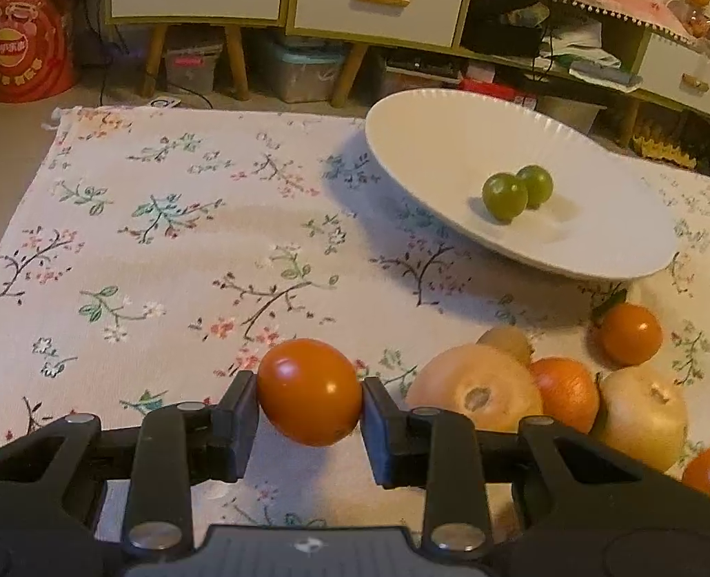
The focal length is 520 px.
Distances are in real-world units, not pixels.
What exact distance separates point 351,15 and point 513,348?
99.5cm

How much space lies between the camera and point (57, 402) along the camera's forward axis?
0.169m

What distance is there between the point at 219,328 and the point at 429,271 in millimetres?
116

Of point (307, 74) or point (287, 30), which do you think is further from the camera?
point (307, 74)

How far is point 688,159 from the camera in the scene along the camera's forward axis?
4.649 feet

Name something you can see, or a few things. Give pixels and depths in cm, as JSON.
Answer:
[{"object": "red bucket", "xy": [24, 34], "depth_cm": 88.7}, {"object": "floral cloth", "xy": [158, 238], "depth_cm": 24.8}, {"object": "white plate", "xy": [433, 140], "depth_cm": 34.3}, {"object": "orange fruit", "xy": [310, 391], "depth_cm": 14.1}]

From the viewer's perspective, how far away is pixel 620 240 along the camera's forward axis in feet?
0.975

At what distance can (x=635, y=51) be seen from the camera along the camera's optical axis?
112.0cm

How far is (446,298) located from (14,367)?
20.6cm

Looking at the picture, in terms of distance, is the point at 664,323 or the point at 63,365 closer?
the point at 63,365

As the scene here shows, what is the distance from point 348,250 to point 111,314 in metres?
0.124

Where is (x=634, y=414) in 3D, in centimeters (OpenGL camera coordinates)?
(11.4, -5.2, -18.2)

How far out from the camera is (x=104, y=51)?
100.8 centimetres

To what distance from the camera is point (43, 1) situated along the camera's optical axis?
2.843ft

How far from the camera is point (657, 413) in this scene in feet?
0.599

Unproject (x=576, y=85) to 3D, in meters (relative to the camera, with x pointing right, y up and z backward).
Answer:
(0.601, 0.530, -1.201)

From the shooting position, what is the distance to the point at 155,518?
62 millimetres

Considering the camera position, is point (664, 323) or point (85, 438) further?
point (664, 323)
